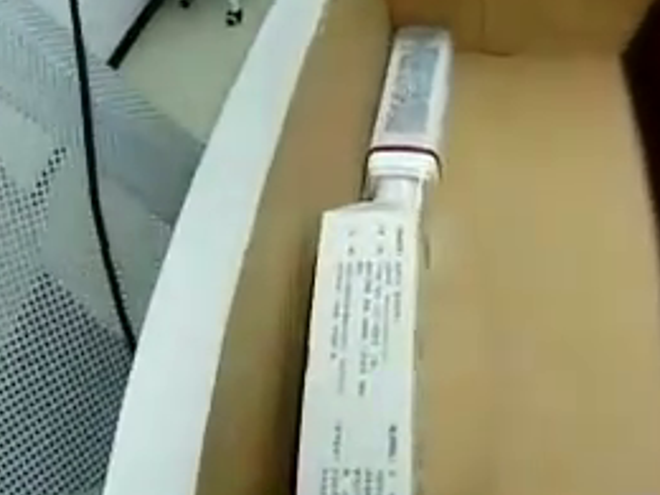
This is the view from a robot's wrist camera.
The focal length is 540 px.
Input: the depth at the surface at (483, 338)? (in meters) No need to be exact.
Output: The camera is 0.19 m from the surface at (483, 338).
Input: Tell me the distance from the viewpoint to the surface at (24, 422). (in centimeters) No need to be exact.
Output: The depth is 21 cm.
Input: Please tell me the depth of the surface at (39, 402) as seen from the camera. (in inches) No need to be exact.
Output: That's 9 in.
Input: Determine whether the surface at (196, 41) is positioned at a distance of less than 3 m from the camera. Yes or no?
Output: Yes.
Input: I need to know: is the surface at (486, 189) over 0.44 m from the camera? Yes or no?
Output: No.
